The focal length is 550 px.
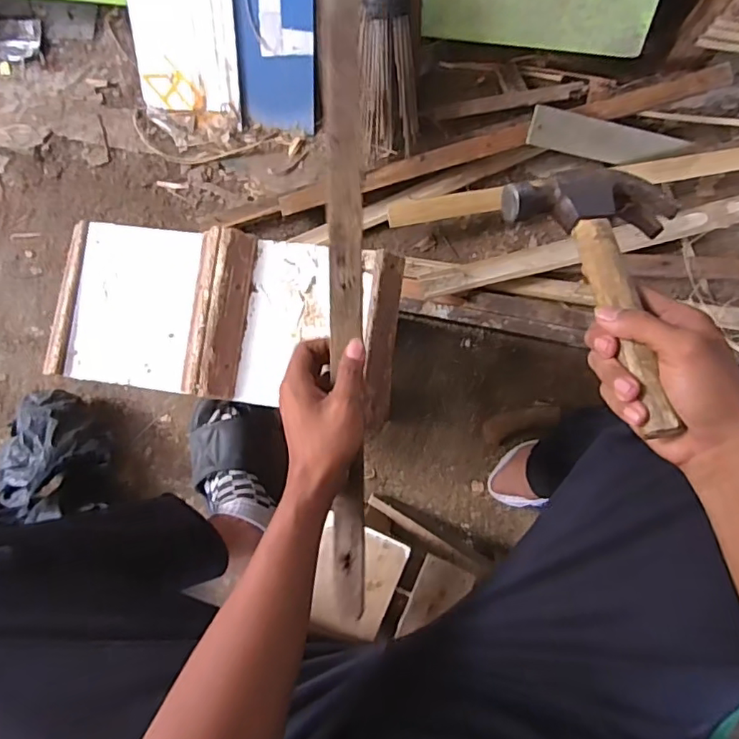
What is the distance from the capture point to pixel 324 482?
17.46 inches

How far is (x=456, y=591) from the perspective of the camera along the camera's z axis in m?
0.593

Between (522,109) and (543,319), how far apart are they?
321mm

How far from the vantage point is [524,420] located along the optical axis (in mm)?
811

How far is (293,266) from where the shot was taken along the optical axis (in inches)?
23.32

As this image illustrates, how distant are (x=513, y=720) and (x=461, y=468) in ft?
1.480

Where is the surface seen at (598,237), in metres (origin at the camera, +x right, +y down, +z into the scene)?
(0.169, -0.098, 0.409)

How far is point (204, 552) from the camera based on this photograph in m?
0.702

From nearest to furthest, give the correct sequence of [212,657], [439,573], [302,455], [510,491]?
[212,657]
[302,455]
[439,573]
[510,491]

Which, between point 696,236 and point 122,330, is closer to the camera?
point 122,330

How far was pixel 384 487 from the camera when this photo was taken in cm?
86.5

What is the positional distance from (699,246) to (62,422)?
0.977 m

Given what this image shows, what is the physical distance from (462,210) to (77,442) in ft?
2.191

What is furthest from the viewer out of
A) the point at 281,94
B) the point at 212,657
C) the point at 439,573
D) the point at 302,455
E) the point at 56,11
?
the point at 56,11

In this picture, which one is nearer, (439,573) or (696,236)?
(439,573)

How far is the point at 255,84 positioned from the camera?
0.884 metres

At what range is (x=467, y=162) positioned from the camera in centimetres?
82.2

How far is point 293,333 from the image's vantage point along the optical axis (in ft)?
1.925

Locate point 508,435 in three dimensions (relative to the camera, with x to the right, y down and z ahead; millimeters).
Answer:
(208, 98, 824)

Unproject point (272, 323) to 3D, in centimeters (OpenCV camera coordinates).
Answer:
(-10.4, -5.0, 59.2)

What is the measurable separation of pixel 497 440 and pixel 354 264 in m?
0.457

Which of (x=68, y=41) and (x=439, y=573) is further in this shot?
(x=68, y=41)

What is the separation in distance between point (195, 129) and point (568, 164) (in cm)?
61.3
